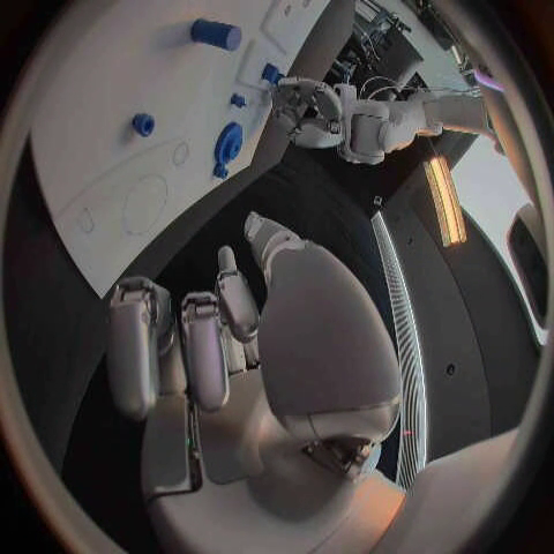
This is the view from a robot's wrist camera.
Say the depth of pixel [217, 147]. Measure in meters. 0.194m.
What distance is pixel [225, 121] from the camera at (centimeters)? 17.5cm.
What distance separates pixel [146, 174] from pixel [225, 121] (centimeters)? 13.1cm.
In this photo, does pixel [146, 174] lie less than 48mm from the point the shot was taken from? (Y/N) N.
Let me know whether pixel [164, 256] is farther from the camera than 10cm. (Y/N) Y.
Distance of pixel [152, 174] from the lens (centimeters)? 11.9cm.
